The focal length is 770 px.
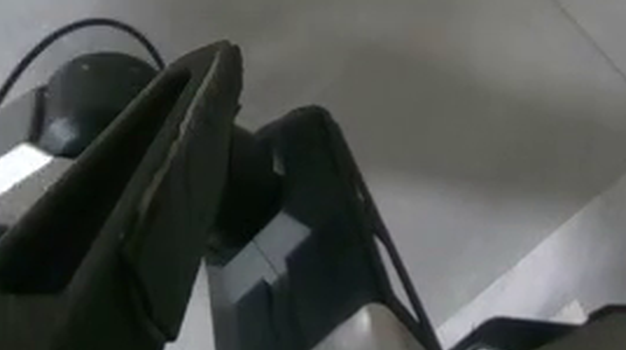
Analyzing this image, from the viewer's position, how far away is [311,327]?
1.805 ft

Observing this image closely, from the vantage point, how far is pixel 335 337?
52.1cm

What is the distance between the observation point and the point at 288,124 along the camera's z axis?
0.773 m

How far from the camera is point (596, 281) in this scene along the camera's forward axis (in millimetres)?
913

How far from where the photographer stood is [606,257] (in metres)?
0.915

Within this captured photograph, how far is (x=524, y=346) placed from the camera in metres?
0.729

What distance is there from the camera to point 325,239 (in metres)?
0.624

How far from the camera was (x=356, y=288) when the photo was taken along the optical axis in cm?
55.2
